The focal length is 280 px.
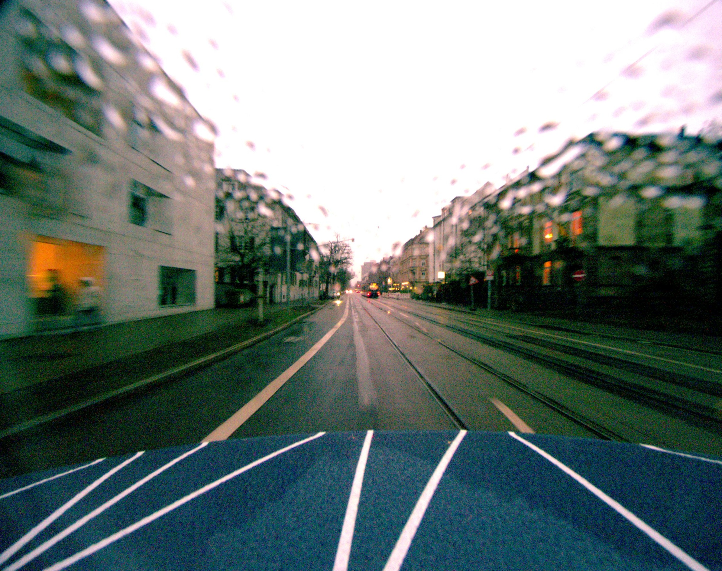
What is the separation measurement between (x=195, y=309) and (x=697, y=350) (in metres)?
22.2

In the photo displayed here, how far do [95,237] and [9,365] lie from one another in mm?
6168

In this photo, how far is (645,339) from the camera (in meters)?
9.65

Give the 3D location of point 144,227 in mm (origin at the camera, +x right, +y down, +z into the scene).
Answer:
(-11385, -3044, 15120)

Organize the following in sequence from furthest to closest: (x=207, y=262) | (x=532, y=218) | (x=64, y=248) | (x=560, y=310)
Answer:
1. (x=532, y=218)
2. (x=560, y=310)
3. (x=207, y=262)
4. (x=64, y=248)

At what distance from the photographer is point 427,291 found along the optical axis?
42749 mm

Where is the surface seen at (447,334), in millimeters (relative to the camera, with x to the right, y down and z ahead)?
(3257, 1861, 10149)

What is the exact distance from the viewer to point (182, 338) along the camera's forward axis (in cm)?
949

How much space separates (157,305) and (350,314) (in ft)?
34.5

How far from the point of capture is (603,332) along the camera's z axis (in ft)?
36.9

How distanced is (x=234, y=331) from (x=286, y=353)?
4145mm

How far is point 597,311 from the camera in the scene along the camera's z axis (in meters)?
19.1

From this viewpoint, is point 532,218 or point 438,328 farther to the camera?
point 532,218

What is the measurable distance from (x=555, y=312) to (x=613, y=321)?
605 centimetres

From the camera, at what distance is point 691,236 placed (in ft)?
67.2

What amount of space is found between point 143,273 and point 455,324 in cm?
1490

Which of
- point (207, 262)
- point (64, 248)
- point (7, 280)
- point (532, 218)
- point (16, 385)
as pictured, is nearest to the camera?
point (16, 385)

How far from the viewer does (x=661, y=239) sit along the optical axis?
801 inches

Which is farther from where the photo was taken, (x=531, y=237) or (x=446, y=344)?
(x=531, y=237)

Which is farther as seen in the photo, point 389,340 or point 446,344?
point 389,340

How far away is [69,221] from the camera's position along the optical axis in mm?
4163

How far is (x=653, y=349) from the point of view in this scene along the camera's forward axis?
26.8 ft

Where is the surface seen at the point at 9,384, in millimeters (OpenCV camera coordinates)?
(-6144, 1736, 5022)
